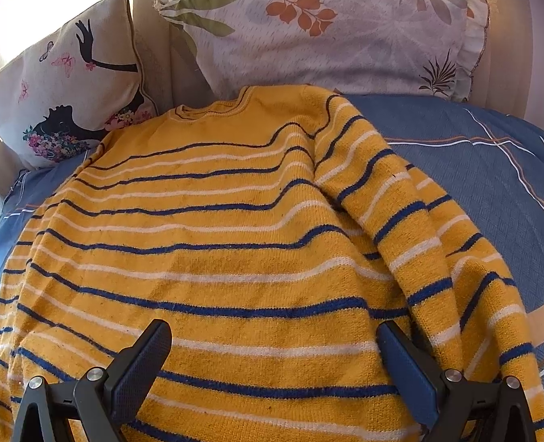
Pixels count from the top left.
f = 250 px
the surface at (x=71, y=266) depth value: 16.2 cm
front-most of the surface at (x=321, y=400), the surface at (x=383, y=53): the surface at (x=321, y=400)
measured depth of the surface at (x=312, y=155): 19.2 cm
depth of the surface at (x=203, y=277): 14.4 cm
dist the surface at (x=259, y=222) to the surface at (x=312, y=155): 7.1 cm
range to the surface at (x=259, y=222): 16.8 cm
